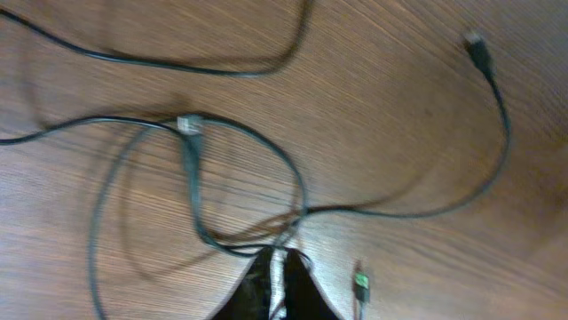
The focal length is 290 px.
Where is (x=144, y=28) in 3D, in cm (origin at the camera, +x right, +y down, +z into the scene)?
(-8.6, -8.1, 17.5)

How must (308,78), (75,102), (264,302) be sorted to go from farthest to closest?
(308,78)
(75,102)
(264,302)

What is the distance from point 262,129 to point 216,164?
0.138 ft

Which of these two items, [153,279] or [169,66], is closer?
[169,66]

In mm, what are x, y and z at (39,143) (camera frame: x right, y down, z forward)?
(-151, -11, 176)

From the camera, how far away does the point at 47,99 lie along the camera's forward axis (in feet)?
0.560

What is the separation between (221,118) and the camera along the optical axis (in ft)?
0.664

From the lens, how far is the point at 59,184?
0.185m

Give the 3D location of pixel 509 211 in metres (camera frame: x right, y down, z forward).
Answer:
(0.250, 0.056, 0.317)

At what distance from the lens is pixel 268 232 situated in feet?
0.782

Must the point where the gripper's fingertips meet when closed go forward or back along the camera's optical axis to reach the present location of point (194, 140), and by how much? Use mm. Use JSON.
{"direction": "forward", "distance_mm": 106}

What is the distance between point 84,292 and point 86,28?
182 mm

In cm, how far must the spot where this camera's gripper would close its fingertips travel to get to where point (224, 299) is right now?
17.9

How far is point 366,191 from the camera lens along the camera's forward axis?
0.254 meters

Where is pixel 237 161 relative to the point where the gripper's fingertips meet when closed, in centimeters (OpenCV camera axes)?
(-3.4, -3.3, 11.9)

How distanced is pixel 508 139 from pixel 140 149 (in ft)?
1.097

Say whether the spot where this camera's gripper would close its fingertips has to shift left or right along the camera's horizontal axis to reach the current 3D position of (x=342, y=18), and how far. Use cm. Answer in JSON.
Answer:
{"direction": "right", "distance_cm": 4.2}

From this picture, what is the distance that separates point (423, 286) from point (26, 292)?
13.90 inches

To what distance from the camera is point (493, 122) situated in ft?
0.900

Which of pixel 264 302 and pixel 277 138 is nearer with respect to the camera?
pixel 264 302

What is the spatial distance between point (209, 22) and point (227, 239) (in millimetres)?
158

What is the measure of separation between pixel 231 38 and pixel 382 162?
0.158m

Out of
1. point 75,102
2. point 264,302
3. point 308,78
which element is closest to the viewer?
point 264,302

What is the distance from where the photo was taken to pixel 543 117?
29.2 centimetres

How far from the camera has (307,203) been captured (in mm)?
241

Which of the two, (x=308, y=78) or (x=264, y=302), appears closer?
(x=264, y=302)

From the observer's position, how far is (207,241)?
0.737 ft
